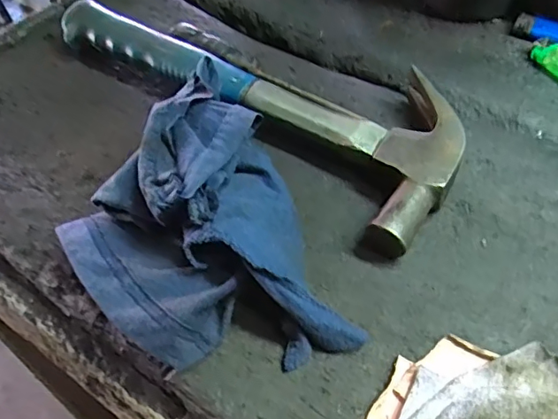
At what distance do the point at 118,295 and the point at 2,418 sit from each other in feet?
3.543

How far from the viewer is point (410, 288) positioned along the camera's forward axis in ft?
1.008

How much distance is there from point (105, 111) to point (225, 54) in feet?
0.335

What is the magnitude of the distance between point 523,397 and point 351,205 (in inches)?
6.15

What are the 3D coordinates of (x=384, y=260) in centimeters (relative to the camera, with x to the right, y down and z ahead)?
(6.4, 3.1, 32.1)

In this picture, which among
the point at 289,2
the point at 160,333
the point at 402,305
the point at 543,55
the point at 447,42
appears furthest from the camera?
the point at 289,2

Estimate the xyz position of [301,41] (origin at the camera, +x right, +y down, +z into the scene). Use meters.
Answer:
(0.021, -0.148, 0.477)

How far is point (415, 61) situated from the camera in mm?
427

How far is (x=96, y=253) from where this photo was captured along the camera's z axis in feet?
1.005

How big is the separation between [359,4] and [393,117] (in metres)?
0.148

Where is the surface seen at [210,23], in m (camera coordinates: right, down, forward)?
(-0.060, -0.166, 0.491)

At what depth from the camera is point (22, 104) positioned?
440 mm

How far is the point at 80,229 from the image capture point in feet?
1.056

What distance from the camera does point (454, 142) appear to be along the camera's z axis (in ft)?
1.084

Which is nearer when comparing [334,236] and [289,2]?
[334,236]

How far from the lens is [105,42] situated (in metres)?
0.434

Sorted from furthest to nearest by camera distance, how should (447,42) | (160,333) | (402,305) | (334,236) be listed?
(447,42) > (334,236) > (402,305) > (160,333)

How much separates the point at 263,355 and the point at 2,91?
31.7cm

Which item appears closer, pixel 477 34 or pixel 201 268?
pixel 201 268

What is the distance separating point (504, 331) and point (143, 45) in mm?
324

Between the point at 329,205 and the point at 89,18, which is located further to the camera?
the point at 89,18

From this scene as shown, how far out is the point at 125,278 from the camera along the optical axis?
29.1cm

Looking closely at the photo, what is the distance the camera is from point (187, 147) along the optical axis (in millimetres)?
309
